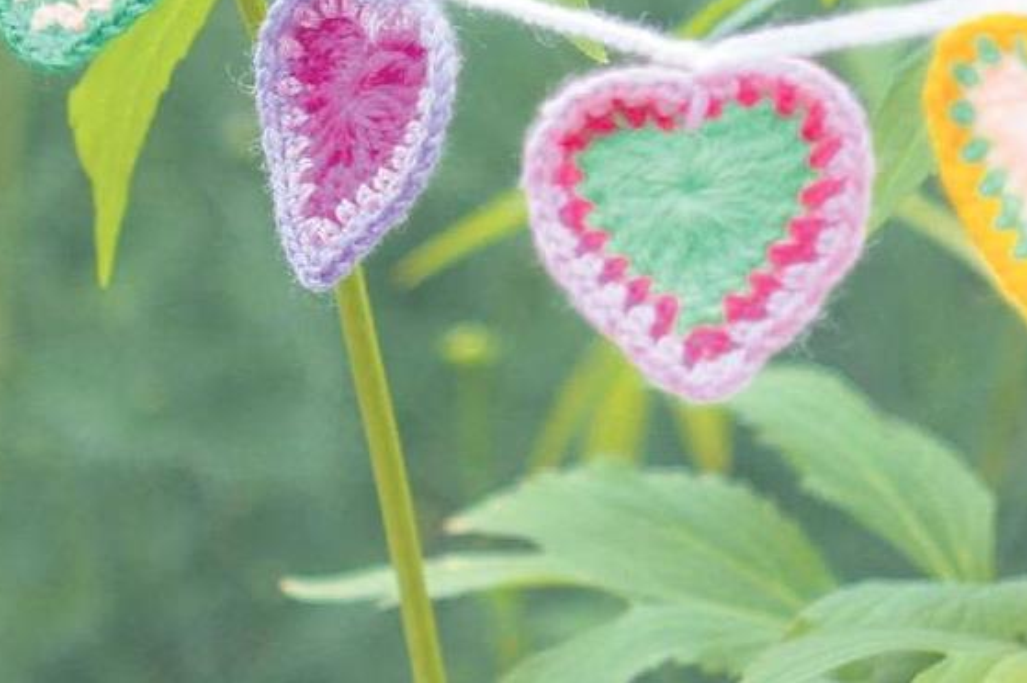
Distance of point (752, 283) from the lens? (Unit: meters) 0.602
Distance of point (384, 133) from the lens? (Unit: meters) 0.632
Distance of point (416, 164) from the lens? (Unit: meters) 0.613
